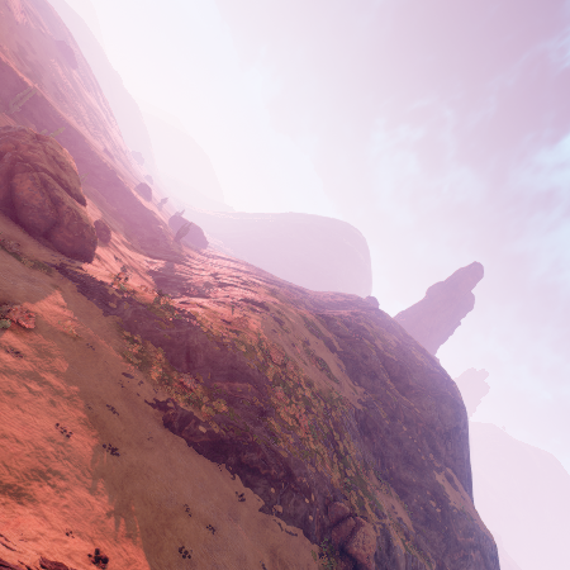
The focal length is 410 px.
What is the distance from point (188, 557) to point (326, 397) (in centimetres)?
2394

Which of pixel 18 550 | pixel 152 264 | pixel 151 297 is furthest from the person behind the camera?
pixel 152 264

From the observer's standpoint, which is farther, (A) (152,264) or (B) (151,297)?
(A) (152,264)

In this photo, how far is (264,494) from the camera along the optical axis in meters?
23.2

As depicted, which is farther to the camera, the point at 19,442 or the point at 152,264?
the point at 152,264

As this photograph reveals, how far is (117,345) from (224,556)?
12348 mm

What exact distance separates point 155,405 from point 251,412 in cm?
729

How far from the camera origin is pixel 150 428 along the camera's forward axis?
19991 millimetres

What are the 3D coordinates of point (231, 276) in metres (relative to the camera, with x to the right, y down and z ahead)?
(-7.35, -0.76, 58.01)

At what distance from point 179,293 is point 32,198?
21.9 meters

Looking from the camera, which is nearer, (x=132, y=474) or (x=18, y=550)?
(x=18, y=550)

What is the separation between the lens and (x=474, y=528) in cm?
4353

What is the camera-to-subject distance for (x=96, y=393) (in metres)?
18.6

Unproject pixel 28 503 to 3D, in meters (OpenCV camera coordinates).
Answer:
(-7.05, 6.09, 11.09)

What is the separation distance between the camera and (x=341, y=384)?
4482 centimetres

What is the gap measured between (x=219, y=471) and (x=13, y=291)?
13680 mm

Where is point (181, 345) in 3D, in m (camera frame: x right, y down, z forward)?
(-6.71, 4.13, 26.95)

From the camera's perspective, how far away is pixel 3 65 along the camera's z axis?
62675mm

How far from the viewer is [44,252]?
2650 centimetres

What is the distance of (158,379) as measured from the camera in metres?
23.2

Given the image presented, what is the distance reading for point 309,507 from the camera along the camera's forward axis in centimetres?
2512

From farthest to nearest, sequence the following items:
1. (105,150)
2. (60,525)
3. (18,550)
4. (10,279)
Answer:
(105,150), (10,279), (60,525), (18,550)

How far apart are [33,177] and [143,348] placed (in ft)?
44.2
